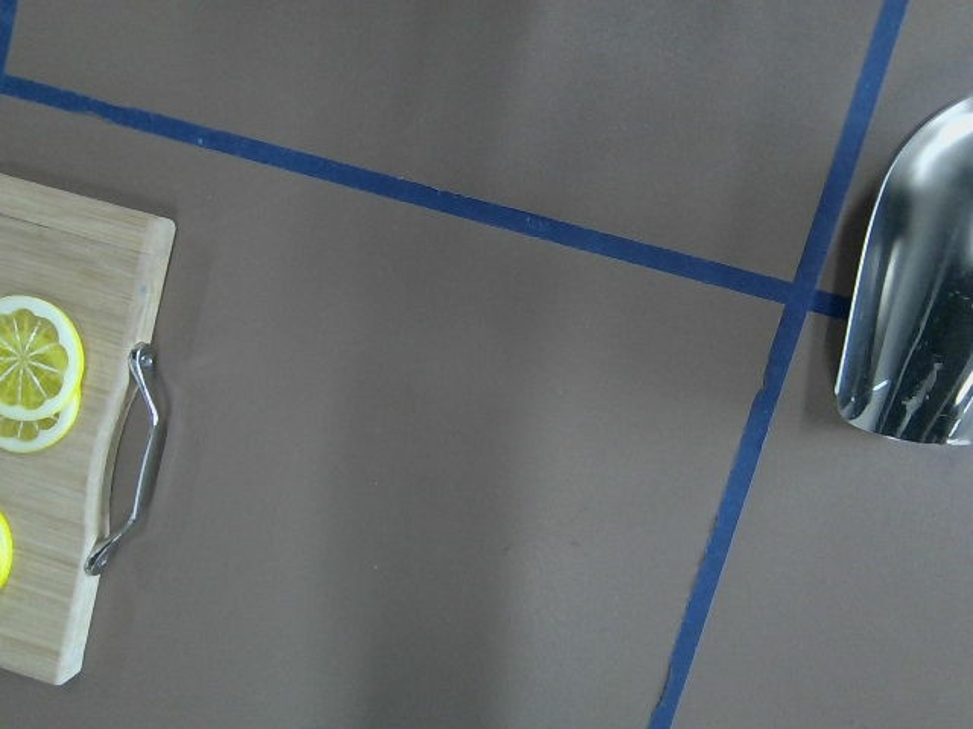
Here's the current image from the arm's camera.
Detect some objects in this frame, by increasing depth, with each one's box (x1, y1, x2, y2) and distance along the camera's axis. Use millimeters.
metal scoop: [835, 99, 973, 445]; 292 mm
yellow lemon slice: [0, 296, 84, 421]; 327 mm
wooden tray: [0, 175, 175, 685]; 327 mm
yellow lemon slice: [0, 390, 81, 453]; 334 mm
yellow lemon slice: [0, 512, 14, 588]; 340 mm

